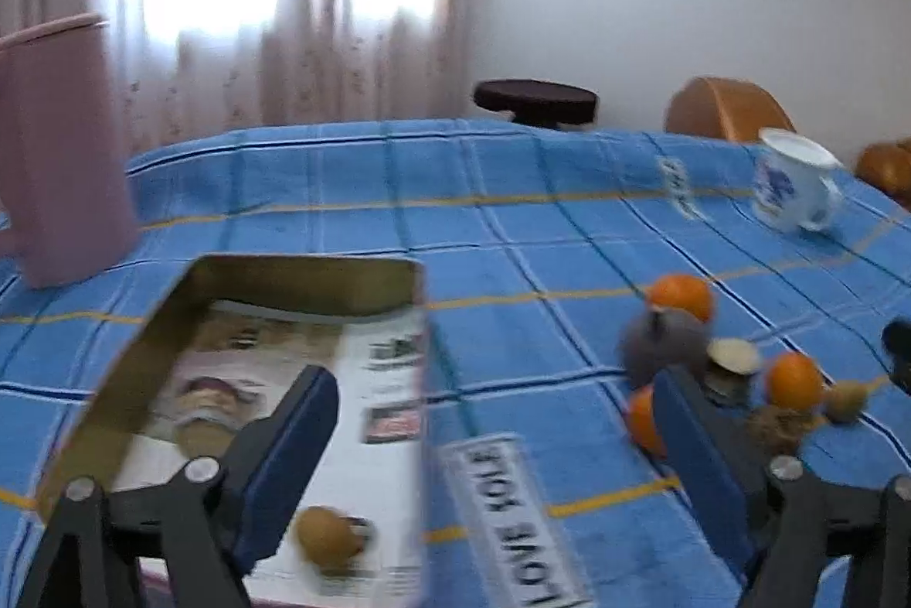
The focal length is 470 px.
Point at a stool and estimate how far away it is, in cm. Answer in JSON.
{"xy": [538, 103], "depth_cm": 206.9}
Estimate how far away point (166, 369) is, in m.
0.213
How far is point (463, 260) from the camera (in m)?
0.363
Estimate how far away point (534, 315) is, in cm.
30.5
